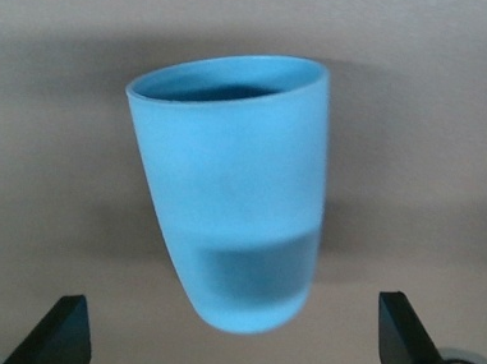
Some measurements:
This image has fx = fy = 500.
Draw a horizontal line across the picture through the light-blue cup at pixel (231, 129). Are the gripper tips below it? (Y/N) Y.
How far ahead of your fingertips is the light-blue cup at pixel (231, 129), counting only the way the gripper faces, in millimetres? Moving straight along its axis, the tool tip reaches the level of the light-blue cup at pixel (231, 129) after 13 millimetres.
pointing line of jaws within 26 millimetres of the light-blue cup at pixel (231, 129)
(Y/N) N
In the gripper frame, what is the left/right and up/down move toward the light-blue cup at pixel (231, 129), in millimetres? The in-plane displacement from the gripper axis to the light-blue cup at pixel (231, 129) amounts to 1 millimetre left and 57 millimetres up.
